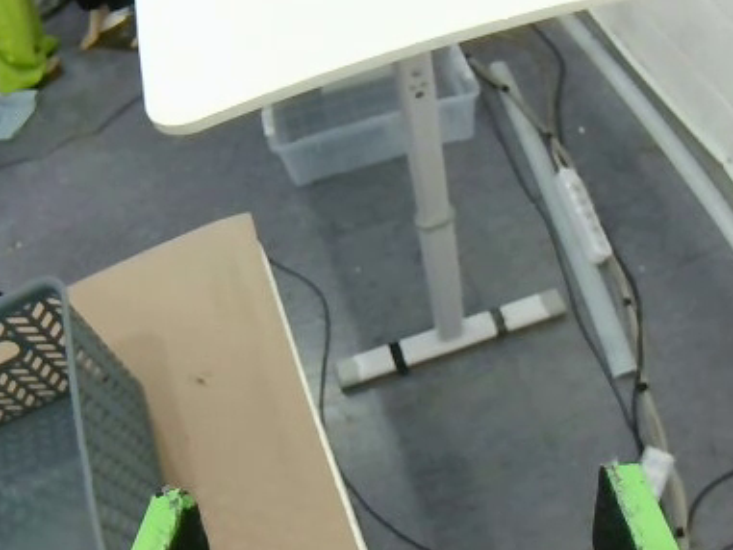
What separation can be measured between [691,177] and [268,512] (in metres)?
1.432

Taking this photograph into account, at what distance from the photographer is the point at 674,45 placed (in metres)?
1.382

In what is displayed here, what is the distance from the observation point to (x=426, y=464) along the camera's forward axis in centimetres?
132.8

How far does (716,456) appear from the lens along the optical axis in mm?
1229

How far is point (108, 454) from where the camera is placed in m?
0.402

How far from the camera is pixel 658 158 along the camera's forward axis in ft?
5.594

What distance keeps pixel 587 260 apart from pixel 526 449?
0.474 m

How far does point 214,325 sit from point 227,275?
50 millimetres

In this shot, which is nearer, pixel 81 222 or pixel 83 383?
pixel 83 383

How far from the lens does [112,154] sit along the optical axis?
2041 mm

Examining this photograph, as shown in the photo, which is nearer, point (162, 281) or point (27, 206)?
point (162, 281)

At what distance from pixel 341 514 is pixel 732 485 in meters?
1.065

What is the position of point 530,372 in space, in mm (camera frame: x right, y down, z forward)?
(339, 200, 1414)

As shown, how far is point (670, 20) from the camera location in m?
1.364

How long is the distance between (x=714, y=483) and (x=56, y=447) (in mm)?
1184

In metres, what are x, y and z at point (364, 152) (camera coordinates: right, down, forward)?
(-0.007, -0.315, 1.782)

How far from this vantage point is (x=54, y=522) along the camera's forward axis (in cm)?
47.8

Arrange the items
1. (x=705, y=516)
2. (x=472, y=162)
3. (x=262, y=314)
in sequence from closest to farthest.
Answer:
(x=262, y=314) < (x=705, y=516) < (x=472, y=162)

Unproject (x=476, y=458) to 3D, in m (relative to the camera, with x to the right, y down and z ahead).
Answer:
(0.213, 0.358, 1.319)

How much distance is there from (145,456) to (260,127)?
1.616m

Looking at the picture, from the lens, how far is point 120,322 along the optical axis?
0.580 m

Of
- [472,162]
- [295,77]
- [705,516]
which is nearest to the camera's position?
[295,77]

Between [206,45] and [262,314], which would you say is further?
[206,45]
